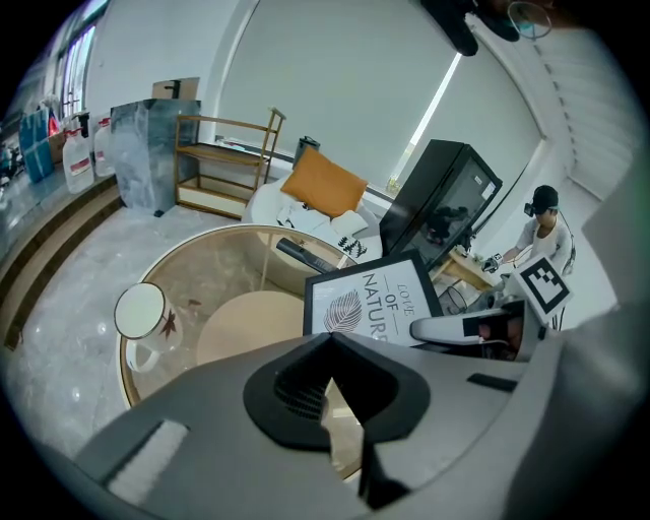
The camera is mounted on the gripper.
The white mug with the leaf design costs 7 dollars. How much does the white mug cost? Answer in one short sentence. The white mug costs 7 dollars.
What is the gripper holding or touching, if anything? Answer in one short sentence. The gripper seems to be holding or touching the black-framed sign with a leaf printed on it.
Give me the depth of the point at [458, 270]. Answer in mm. Roughly 1046 mm
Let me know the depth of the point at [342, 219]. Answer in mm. Roughly 1044 mm
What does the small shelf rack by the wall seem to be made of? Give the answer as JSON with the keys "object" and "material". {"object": "shelf rack", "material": "wood or bamboo"}
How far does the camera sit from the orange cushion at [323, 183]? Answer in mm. Roughly 1005 mm
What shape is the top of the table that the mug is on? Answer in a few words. Round
